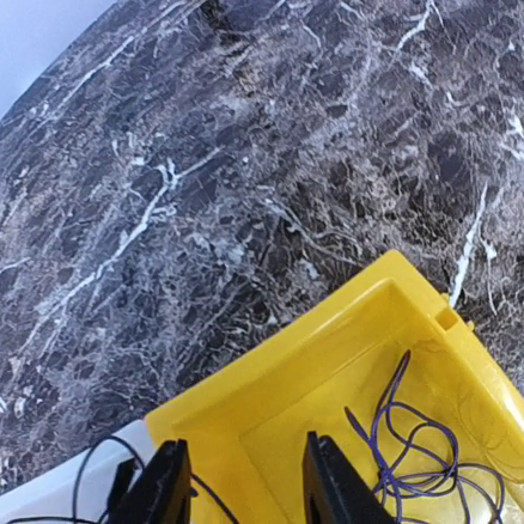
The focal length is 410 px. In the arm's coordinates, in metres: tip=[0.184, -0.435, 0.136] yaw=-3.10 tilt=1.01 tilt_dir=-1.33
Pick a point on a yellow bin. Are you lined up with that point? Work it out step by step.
Yellow bin: pixel (382, 323)
Where the gripper would land if lowered straight down: (316, 460)
Gap right in the image ≈ 0.040 m
Gap up in the image ≈ 0.057 m
Image right, in the arm's axes = (cos(yaw), sin(yaw)) = (cos(-3.10), sin(-3.10)) = (-0.999, -0.042)
Image up, in the arm's axes = (-sin(yaw), cos(yaw)) = (0.042, -0.999)
Move = gap right * image right + gap up * image up = 0.040 * (-0.999, -0.042) + 0.057 * (0.042, -0.999) = (-0.038, -0.059) m
Target = tip + move = (0.184, -0.435) + (-0.038, -0.059) = (0.146, -0.494) m
Length of the move = sqrt((-0.038)^2 + (-0.059)^2) = 0.070 m
Lined up (within 0.02 m)? 0.070 >= 0.02, so no
